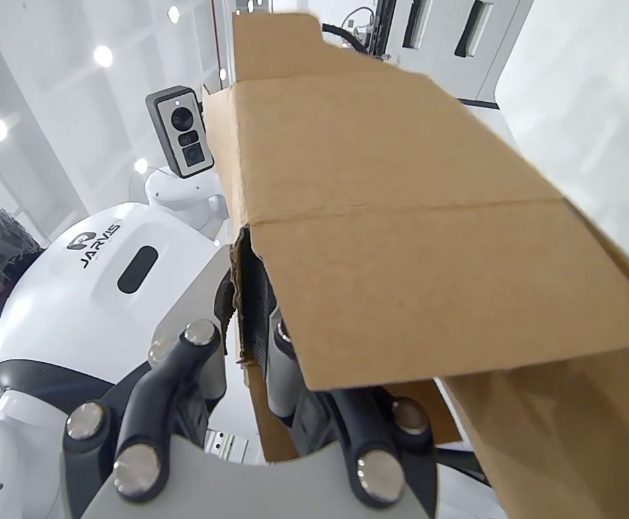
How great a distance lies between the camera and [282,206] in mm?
85

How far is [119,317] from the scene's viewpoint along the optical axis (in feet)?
1.02

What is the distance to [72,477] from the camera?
0.06m

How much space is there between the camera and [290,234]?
81 millimetres

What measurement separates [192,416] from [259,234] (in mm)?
47

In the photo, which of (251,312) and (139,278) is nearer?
(251,312)

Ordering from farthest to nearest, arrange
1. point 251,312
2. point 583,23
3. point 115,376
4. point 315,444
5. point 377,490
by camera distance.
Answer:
point 583,23, point 115,376, point 251,312, point 315,444, point 377,490

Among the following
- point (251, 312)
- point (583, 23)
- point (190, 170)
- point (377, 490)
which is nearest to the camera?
point (377, 490)

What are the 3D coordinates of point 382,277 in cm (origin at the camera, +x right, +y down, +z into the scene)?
(1.5, 0.5, 7.8)

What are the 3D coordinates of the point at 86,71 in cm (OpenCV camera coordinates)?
(-259.9, -215.3, 322.8)

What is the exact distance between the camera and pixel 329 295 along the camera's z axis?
7.4 cm

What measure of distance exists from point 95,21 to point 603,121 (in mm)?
4821

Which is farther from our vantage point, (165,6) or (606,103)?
(165,6)

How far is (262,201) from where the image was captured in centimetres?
8.5

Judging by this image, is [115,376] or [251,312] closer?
[251,312]

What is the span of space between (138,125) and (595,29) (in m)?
4.97

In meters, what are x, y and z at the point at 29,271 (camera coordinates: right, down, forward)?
(-0.348, 0.016, 0.343)

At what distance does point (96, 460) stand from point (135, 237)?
356mm

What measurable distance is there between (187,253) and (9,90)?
372.3 cm

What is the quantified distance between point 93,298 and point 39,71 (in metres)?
3.98

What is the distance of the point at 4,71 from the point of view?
7.773 ft

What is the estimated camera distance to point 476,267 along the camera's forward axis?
8.3 cm

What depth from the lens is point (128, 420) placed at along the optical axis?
0.199ft
